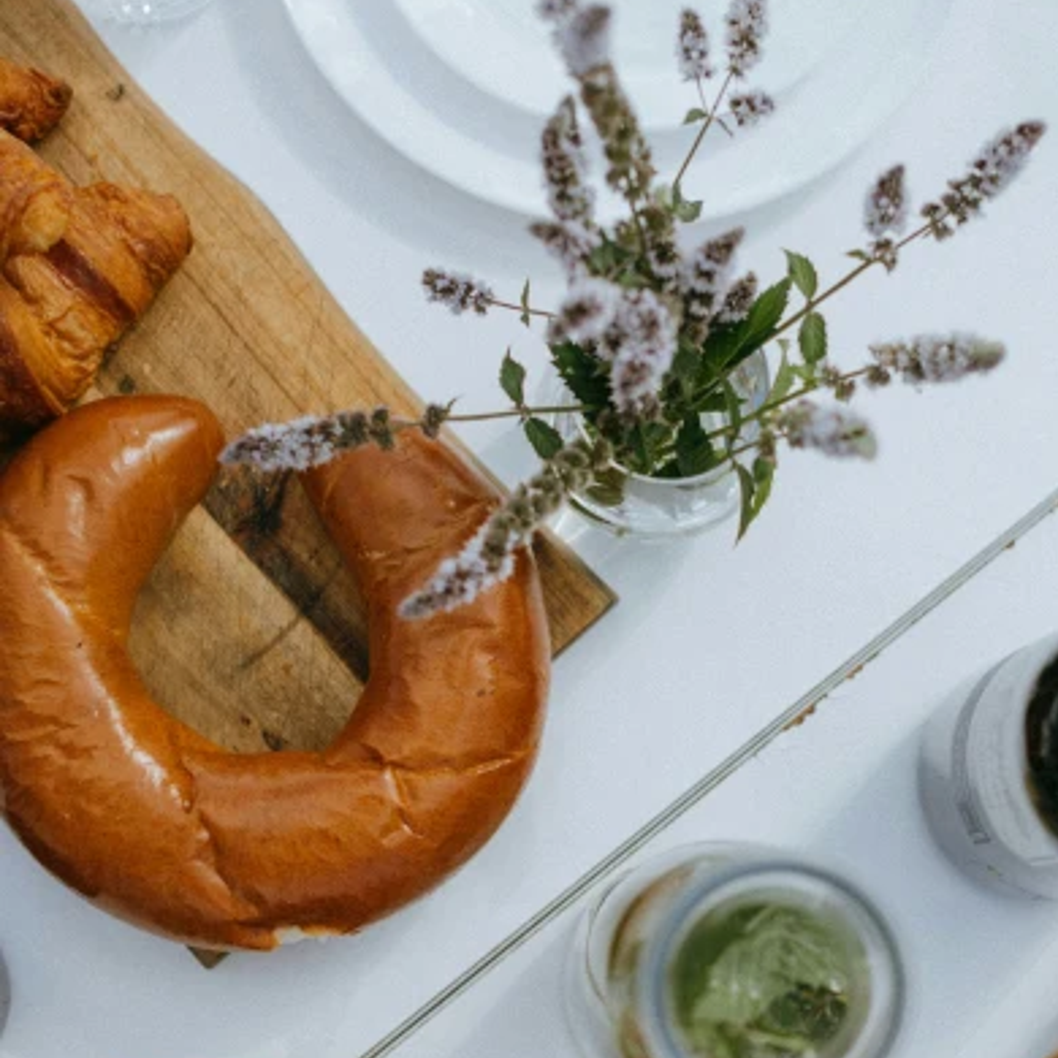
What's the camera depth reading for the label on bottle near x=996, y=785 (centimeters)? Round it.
88 centimeters

